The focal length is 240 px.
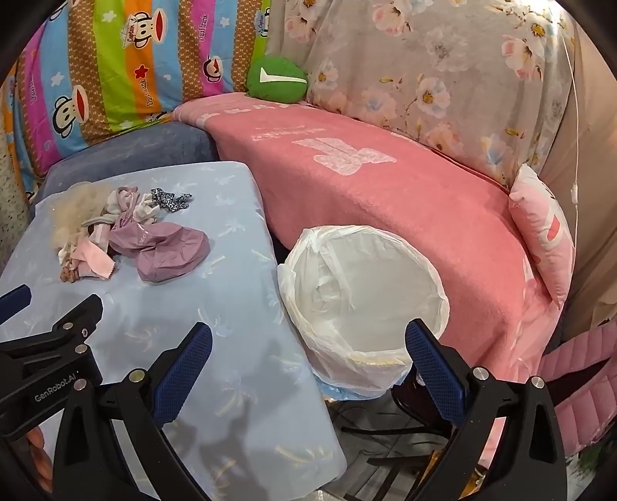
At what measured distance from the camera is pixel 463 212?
481 millimetres

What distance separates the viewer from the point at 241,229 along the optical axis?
376 millimetres

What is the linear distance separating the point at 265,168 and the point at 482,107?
83.8 cm

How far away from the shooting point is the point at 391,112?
0.884m

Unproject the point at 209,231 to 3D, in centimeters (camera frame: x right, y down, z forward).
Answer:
(-16.2, -4.6, 36.0)

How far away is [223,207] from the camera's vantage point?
0.411m

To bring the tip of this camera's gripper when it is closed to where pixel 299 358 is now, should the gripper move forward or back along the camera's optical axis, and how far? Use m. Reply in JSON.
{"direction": "forward", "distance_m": 0.112}

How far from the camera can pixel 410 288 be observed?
15.52 inches

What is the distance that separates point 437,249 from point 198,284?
379 mm

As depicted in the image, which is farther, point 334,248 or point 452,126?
point 452,126

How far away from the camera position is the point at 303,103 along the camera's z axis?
115.8 centimetres

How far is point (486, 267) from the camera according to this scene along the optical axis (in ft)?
1.173

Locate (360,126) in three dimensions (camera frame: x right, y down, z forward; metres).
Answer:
(0.211, -0.557, 0.879)

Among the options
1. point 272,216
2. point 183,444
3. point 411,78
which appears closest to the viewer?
point 183,444

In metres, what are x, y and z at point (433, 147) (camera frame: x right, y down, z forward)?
(0.530, -0.481, 0.850)

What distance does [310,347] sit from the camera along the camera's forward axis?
24.2 centimetres

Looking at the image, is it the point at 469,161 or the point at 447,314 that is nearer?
the point at 447,314

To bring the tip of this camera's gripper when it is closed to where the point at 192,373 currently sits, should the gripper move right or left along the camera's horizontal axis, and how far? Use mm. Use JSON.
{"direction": "left", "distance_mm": 51}

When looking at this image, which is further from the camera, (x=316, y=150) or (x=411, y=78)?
(x=411, y=78)

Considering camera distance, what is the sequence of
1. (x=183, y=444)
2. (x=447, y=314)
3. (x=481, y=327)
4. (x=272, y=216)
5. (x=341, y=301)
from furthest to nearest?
(x=272, y=216) → (x=341, y=301) → (x=481, y=327) → (x=447, y=314) → (x=183, y=444)

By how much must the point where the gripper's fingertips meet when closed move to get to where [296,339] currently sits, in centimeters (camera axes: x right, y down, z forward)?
(-1.7, 5.3, 12.9)

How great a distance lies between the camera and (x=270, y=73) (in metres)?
1.008

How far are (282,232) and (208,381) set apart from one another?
46.2 cm

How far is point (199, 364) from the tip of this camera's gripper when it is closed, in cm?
6.4

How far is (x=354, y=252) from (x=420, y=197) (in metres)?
0.225

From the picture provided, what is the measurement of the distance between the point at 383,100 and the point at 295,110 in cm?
40.8

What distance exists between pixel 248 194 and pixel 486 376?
470 mm
